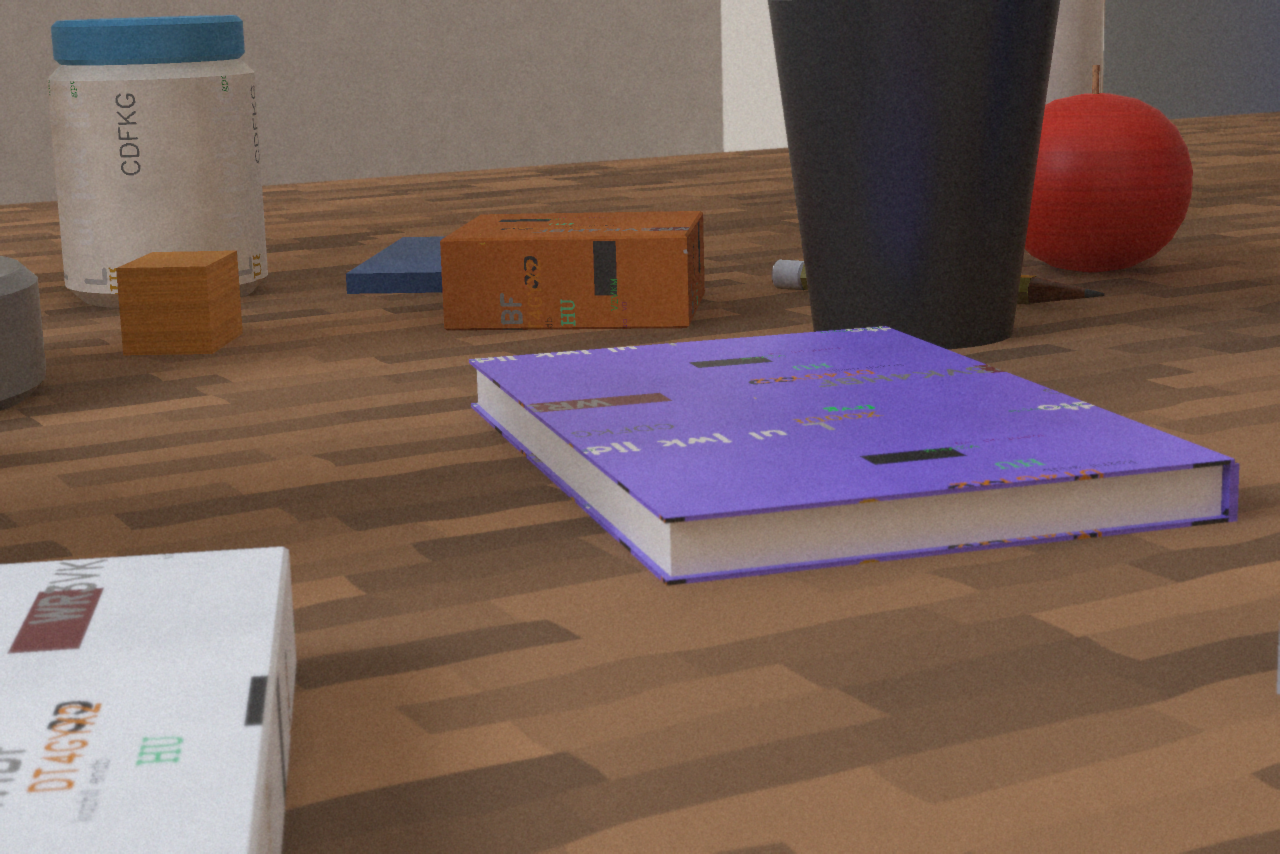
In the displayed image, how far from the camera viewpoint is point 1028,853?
0.827ft

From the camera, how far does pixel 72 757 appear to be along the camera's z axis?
0.237 meters

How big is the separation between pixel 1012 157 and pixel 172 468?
0.840 ft

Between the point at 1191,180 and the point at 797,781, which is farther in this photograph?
the point at 1191,180

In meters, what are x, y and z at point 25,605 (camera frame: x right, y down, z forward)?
(-0.090, 0.026, 0.297)

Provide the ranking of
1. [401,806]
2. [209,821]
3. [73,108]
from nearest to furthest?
[209,821] → [401,806] → [73,108]

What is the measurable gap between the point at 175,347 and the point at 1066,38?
0.425 meters

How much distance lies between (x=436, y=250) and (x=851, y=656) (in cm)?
48.4

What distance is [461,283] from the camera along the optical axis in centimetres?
64.2

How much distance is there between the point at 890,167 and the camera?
573 millimetres

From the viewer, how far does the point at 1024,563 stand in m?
0.375

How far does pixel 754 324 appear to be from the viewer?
0.642 meters

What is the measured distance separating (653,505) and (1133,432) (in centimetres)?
11.2

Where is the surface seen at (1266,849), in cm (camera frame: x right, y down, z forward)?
(7.7, 5.2, 25.1)

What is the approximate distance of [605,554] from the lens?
1.276 feet

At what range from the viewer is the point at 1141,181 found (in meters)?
0.697

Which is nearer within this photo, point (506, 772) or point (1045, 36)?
point (506, 772)
